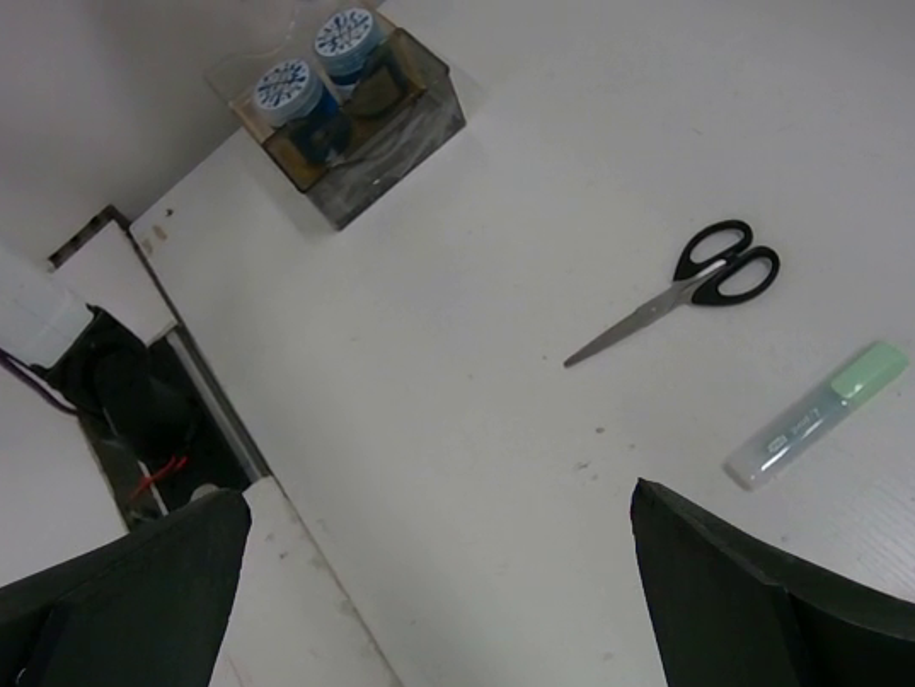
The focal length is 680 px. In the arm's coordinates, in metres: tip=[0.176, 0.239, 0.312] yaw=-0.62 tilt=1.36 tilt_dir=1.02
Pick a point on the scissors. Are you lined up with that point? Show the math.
Scissors: pixel (699, 280)
Going straight down, the gripper lands at: (618, 657)
Error right in the picture ≈ 0.085 m
Error up in the picture ≈ 0.239 m
Picture right, in the arm's axes = (cos(yaw), sin(yaw)) = (cos(-0.62), sin(-0.62)) = (0.814, -0.581)
Picture up, in the arm's axes = (-sin(yaw), cos(yaw)) = (0.581, 0.814)
Move = error right · picture right + error up · picture up = 0.085 · (0.814, -0.581) + 0.239 · (0.581, 0.814) = (0.208, 0.145) m
New position = tip + move = (0.176, 0.239) + (0.208, 0.145) = (0.384, 0.384) m
Length of the move = √(0.208² + 0.145²) = 0.254 m
Lined up (within 0.02 m)? 0.254 ≥ 0.02, so no
